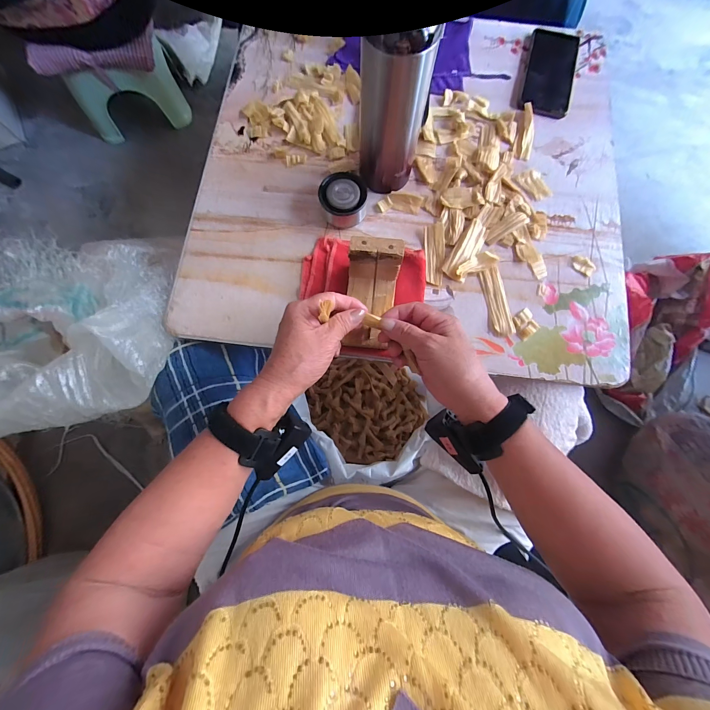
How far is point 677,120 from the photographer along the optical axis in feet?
3.81

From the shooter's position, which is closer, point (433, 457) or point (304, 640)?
point (304, 640)

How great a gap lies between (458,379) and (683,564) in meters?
0.83

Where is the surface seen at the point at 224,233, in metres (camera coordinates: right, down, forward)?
(-0.185, -0.173, 0.441)

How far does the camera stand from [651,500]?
2.297ft

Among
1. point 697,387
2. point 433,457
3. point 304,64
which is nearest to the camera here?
point 433,457

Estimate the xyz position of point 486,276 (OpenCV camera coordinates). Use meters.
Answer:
(0.177, -0.107, 0.420)

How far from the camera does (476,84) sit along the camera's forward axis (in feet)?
1.64

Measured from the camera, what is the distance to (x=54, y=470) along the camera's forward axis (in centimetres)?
82.6

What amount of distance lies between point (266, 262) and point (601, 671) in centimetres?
48.5

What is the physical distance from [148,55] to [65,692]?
1.37 metres

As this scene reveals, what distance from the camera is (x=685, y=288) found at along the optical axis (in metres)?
0.80

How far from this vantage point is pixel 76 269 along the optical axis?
0.45 metres

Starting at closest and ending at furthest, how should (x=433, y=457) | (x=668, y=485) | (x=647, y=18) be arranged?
(x=433, y=457), (x=668, y=485), (x=647, y=18)

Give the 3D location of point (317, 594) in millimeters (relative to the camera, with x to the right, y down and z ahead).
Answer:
(-23, 144, 188)

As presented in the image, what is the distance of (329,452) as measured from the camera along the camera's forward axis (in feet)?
1.57

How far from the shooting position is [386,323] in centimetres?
32.0

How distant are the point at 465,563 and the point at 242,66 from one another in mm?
744

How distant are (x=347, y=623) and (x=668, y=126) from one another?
1853mm

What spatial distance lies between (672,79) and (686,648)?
184.0 centimetres

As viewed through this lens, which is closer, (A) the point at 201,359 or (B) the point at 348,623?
(B) the point at 348,623

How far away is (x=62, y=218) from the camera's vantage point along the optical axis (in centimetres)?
100.5
